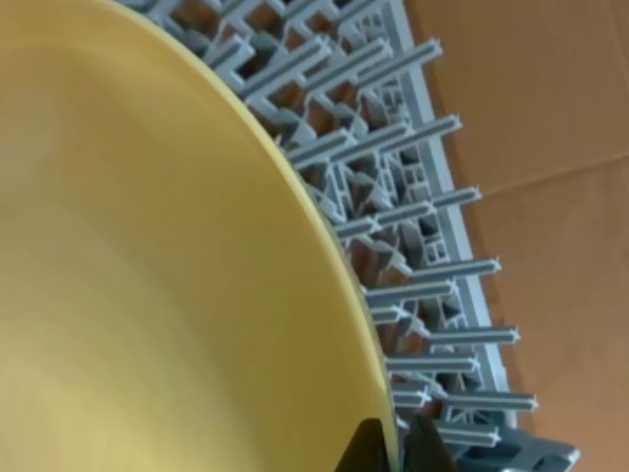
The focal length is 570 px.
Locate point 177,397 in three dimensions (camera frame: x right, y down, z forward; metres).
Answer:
(-0.031, 0.038, 0.135)

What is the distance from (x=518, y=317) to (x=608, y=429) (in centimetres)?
12.8

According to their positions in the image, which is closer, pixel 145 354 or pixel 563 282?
pixel 145 354

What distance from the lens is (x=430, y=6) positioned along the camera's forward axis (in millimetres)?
519

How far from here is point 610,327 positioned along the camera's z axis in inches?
18.01

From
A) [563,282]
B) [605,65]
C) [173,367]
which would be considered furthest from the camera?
[563,282]

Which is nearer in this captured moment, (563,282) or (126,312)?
(126,312)

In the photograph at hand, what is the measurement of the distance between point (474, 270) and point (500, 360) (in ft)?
0.465

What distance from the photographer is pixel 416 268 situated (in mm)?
451

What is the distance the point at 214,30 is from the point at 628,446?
0.476m

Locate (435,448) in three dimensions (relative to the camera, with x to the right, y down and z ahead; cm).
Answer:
(1.7, 3.0, 7.7)

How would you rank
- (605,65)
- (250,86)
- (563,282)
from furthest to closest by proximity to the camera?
1. (563,282)
2. (605,65)
3. (250,86)

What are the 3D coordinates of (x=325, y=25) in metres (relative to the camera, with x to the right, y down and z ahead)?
(0.010, -0.156, 0.427)

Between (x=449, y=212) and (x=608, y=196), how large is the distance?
13.1 centimetres

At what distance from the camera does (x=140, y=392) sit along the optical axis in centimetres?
13.8

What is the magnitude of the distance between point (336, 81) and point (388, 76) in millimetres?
42

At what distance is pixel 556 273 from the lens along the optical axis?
483 millimetres

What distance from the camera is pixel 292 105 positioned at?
391 mm

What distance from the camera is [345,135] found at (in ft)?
1.249

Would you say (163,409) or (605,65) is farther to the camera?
(605,65)

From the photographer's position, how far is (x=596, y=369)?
47.3 cm

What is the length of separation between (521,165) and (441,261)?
11.7 cm

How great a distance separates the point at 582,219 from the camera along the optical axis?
46.0 cm
